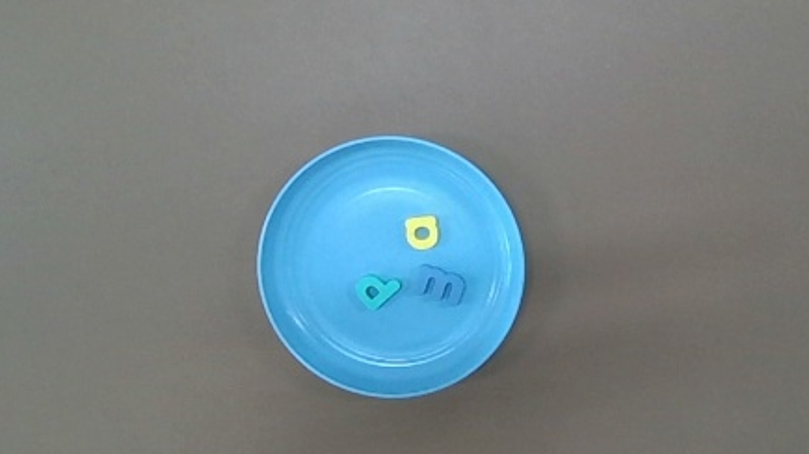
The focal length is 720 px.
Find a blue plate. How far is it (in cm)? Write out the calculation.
Position in the image: (389, 300)
Edge pixels: (259, 267), (523, 267)
Size in pixels = 523 - 259 = 264 px
Actual size ~ 19.6 cm
Distance = focal length * actual size / size in pixels = 720 * 19.6 / 264 = 53.5 cm
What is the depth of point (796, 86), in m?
0.543
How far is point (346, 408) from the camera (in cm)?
57.1
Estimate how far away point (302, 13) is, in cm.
53.4
